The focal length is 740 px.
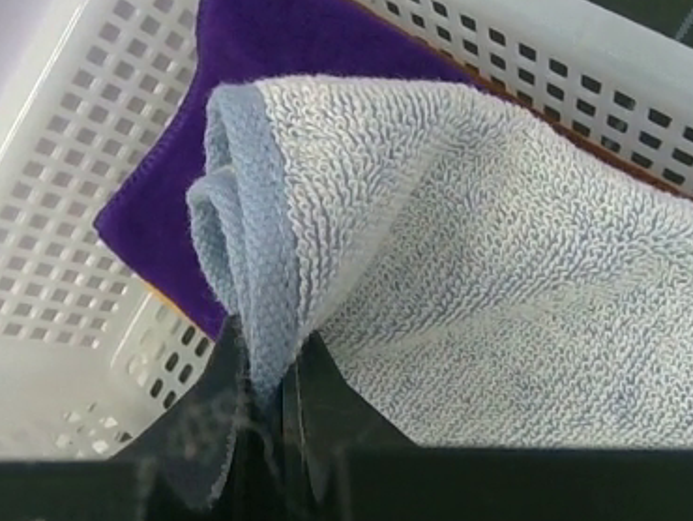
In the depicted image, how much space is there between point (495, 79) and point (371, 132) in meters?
0.123

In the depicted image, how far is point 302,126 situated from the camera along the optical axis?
0.423 ft

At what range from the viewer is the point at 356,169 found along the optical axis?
0.130 metres

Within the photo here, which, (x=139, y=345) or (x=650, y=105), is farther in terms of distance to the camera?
(x=139, y=345)

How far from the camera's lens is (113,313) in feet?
1.147

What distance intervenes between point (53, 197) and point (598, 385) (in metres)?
0.228

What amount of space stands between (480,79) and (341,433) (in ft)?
0.588

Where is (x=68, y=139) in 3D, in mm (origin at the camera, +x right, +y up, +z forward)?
(-112, 48, 287)

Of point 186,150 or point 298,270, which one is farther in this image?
point 186,150

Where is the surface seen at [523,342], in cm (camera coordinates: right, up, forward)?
(3.8, -1.8, 16.2)

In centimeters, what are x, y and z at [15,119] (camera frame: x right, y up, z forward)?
(-12.5, 5.3, 26.8)

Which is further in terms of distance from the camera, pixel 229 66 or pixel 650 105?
pixel 229 66

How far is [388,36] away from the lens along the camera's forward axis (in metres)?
0.239

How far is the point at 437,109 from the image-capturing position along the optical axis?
5.89 inches

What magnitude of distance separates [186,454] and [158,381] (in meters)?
0.284

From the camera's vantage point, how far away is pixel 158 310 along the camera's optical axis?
0.354 metres

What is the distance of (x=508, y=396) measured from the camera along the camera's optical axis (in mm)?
159

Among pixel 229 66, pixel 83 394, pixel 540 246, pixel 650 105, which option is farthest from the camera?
pixel 83 394

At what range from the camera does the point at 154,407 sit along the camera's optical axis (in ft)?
1.154

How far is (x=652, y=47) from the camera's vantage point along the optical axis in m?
0.195

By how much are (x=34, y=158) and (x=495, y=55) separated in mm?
178

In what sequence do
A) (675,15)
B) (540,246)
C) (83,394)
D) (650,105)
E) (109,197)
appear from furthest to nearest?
(83,394) → (109,197) → (675,15) → (650,105) → (540,246)
